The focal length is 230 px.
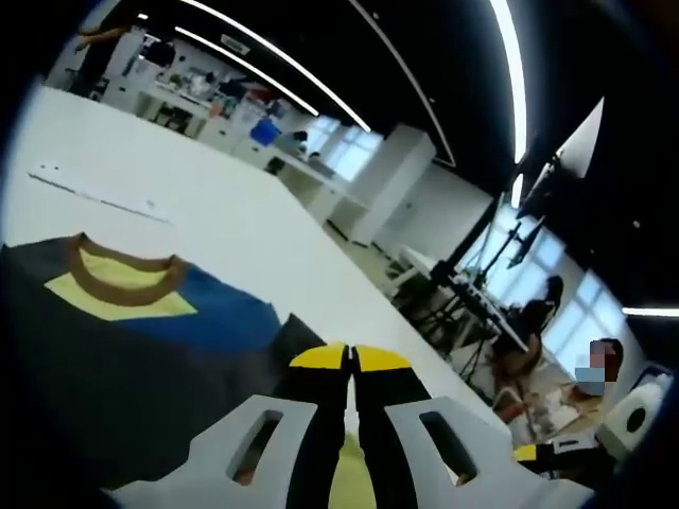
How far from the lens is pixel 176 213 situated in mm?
252

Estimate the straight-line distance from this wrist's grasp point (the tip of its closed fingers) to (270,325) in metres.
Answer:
0.121

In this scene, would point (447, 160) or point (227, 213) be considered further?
point (447, 160)

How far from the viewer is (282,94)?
15.415ft

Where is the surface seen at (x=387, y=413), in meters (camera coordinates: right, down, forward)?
(0.012, 0.050, 0.054)

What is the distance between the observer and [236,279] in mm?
244

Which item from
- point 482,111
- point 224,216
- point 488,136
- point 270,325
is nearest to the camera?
point 270,325

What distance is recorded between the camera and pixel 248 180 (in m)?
0.619

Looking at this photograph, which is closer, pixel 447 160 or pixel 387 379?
pixel 387 379

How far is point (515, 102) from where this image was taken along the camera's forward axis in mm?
1320

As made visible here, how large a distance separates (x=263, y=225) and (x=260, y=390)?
346 mm

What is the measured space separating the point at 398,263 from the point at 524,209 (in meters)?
1.652

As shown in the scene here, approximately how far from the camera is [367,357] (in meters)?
0.093

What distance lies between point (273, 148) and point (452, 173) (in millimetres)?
3829

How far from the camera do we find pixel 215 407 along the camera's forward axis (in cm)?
10.3

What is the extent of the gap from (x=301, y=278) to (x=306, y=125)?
19.617 feet

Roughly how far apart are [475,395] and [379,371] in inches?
16.99

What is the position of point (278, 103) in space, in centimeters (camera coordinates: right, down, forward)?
(-173.0, -358.1, 449.9)

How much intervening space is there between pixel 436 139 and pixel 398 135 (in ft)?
2.646

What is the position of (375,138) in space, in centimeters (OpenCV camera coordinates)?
(59.9, -253.8, 470.4)

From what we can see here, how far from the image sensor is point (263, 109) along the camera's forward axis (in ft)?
14.462

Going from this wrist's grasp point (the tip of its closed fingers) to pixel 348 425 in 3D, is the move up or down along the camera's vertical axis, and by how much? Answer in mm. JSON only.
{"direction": "down", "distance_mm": 109}

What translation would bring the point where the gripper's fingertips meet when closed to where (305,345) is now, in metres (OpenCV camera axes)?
(-0.043, 0.049, 0.090)

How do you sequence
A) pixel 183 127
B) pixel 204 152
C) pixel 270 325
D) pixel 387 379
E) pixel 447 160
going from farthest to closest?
pixel 447 160 → pixel 183 127 → pixel 204 152 → pixel 270 325 → pixel 387 379

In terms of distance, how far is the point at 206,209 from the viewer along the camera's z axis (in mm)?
321

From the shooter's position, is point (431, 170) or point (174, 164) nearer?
point (174, 164)

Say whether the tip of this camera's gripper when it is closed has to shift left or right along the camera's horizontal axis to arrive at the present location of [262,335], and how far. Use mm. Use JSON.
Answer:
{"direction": "left", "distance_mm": 80}
